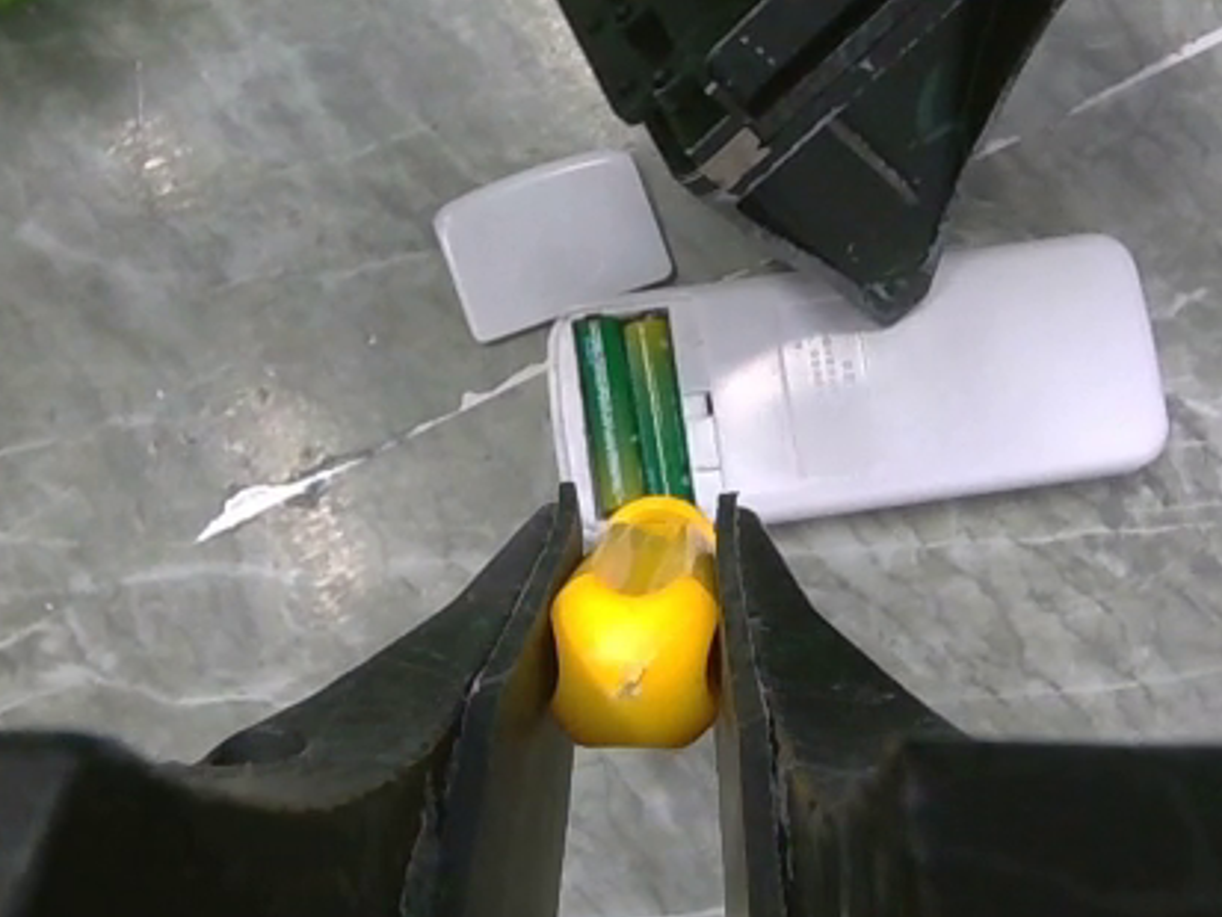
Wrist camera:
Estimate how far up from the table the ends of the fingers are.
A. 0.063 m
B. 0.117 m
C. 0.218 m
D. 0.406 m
B. 0.117 m
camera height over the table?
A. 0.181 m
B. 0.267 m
B. 0.267 m
